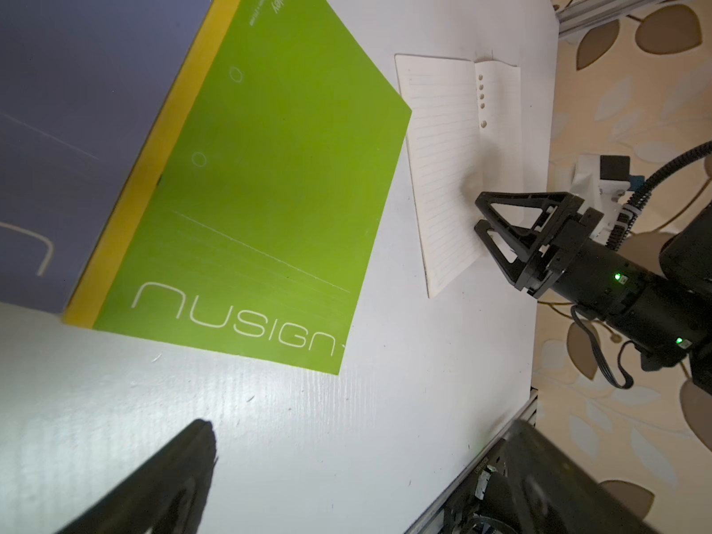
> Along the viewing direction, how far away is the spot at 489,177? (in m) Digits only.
0.389
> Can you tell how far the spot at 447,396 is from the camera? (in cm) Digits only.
35.4
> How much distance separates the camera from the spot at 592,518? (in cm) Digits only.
5.9
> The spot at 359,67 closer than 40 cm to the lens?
yes
